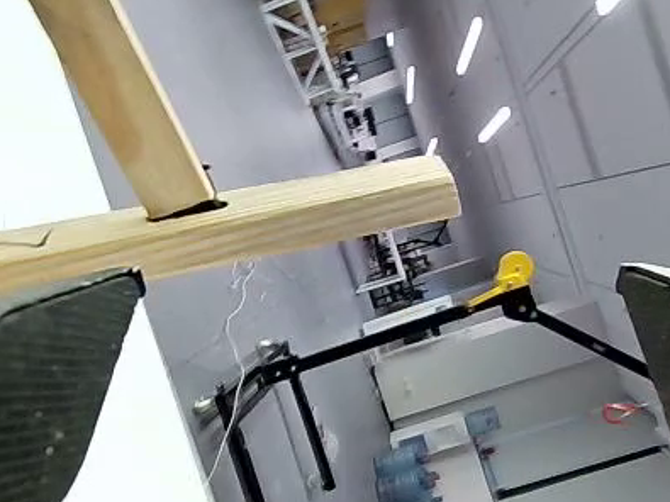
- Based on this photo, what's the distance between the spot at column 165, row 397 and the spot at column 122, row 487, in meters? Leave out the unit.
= 0.078
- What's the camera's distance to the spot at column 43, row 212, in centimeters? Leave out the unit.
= 32.5
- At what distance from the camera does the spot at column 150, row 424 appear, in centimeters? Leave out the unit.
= 35.4
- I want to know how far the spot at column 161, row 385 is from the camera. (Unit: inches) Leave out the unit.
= 15.1
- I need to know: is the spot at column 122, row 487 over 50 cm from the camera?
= nope
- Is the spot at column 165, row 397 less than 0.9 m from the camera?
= yep
